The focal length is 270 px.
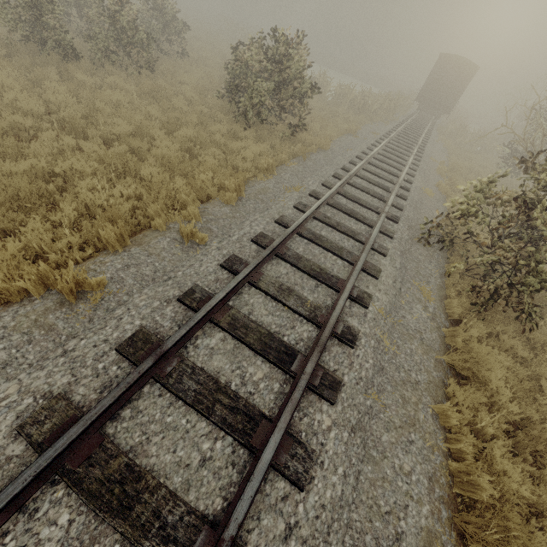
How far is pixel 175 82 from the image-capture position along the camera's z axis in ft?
42.7

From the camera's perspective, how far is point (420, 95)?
25312mm

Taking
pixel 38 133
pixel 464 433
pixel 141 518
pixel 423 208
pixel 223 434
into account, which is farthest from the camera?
pixel 423 208

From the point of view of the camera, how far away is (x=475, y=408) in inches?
181

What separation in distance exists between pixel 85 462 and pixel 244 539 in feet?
4.98

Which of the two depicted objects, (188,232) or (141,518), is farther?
(188,232)

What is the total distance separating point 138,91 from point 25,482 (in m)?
12.1

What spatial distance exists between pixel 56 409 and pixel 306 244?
15.2 ft

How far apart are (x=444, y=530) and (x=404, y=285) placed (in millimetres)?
4009

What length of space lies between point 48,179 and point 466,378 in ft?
30.7

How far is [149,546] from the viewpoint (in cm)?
212

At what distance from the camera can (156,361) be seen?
9.77ft

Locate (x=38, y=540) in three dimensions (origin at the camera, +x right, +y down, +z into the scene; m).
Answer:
(-1.75, 1.98, 2.03)

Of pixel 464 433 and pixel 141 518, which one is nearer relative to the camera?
pixel 141 518

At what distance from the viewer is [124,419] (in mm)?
2707

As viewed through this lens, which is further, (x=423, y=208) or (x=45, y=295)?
(x=423, y=208)

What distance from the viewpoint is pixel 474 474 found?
3508mm

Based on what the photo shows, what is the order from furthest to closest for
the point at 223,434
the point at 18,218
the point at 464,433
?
the point at 18,218 > the point at 464,433 > the point at 223,434

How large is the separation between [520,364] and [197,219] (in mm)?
7476

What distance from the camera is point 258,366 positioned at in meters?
3.51

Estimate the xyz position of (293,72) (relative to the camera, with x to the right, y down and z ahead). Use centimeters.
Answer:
(72, -724, 984)
